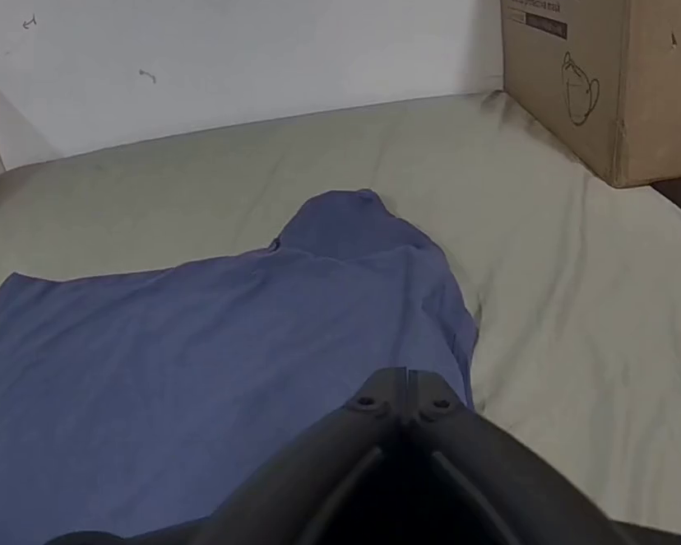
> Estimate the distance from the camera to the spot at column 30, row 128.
116.9 cm
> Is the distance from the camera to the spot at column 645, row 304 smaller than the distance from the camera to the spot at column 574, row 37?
yep
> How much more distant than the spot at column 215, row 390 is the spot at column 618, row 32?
6.9 cm
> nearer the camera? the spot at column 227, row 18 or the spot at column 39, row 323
the spot at column 39, row 323
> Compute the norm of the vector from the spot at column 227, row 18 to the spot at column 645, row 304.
106.3 cm
